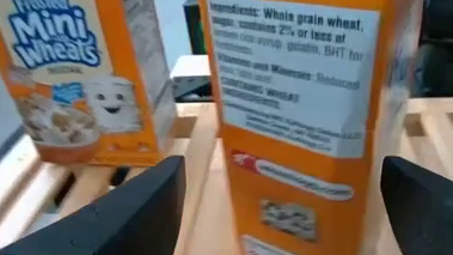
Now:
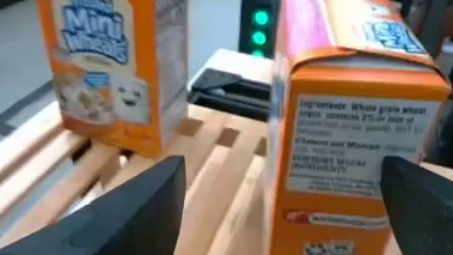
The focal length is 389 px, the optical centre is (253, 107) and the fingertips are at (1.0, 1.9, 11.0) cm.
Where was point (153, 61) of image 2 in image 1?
[130, 52]
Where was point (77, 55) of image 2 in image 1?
[38, 71]
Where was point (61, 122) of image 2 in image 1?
[38, 156]
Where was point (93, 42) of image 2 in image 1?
[54, 49]
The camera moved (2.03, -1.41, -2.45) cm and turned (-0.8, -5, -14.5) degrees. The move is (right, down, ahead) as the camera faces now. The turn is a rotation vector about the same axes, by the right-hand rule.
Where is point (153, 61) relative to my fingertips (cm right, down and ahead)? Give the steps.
In image 1: (130, 52)
Lens distortion: small
Without the rotation = (130, 52) rotated by (0.8, 5, 14.5) degrees = (184, 23)
Disparity in y = 23 − 61 = -38 px
Pixels from centre = 23 − 107 = -84 px
Depth = (focal length × move down − pixels from centre × move ahead) ÷ disparity = (389 × (-1.41) − (-84) × (-2.45)) ÷ (-38) = (-548.49 − 205.8) ÷ (-38) = -754.29 ÷ (-38) = 19.8 cm
Right of the camera = (x − centre x) × depth ÷ focal length = (153 − 253) × 19.8 ÷ 389 = -5.1 cm
Down from the camera = (y − centre y) × depth ÷ focal length = (61 − 107) × 19.8 ÷ 389 = -2.3 cm
Offset = (right, down, depth) − fingertips = (-5.1, -2.3, 19.8) − (1.0, 1.9, 11.0) = (-6.1, -4.2, 8.8) cm
Would closing now pinch that exact spot? no
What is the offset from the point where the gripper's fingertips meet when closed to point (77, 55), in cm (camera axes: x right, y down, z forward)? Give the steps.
In image 1: (38, 71)
Lens distortion: small
Without the rotation = (38, 71) rotated by (0.8, 5, 14.5) degrees = (95, 21)
Disparity in y = 21 − 55 = -34 px
Pixels from centre = 21 − 107 = -86 px
Depth = (focal length × move down − pixels from centre × move ahead) ÷ disparity = (389 × (-1.41) − (-86) × (-2.45)) ÷ (-34) = (-548.49 − 210.7) ÷ (-34) = -759.19 ÷ (-34) = 22.3 cm
Right of the camera = (x − centre x) × depth ÷ focal length = (77 − 253) × 22.3 ÷ 389 = -10.1 cm
Down from the camera = (y − centre y) × depth ÷ focal length = (55 − 107) × 22.3 ÷ 389 = -3.0 cm
Offset = (right, down, depth) − fingertips = (-10.1, -3.0, 22.3) − (1.0, 1.9, 11.0) = (-11.1, -4.9, 11.3) cm
Would closing now pinch that exact spot? no
